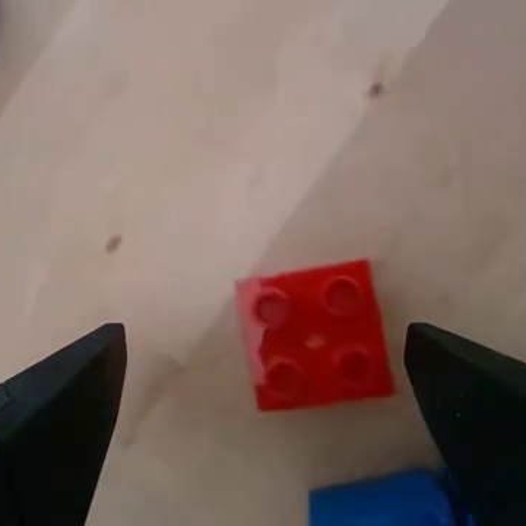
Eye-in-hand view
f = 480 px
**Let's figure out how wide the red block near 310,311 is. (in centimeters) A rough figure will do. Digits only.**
3

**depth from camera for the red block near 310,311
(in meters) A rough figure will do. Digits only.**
0.11

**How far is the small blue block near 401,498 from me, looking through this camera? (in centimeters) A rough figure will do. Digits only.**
11

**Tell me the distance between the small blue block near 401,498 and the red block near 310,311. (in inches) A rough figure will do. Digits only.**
2

